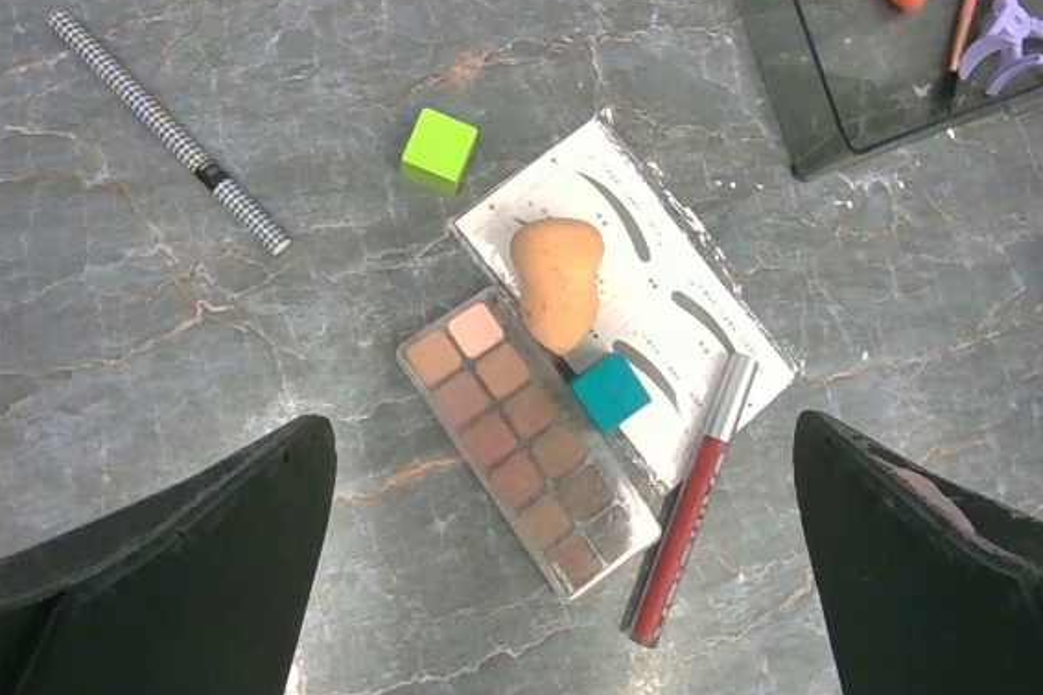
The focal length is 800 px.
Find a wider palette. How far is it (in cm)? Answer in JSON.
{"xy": [480, 367], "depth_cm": 33.8}
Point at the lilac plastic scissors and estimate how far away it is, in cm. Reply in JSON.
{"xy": [1016, 26], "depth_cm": 39.1}
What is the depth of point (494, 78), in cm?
35.8
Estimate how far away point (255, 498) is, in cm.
11.1
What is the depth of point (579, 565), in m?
0.334
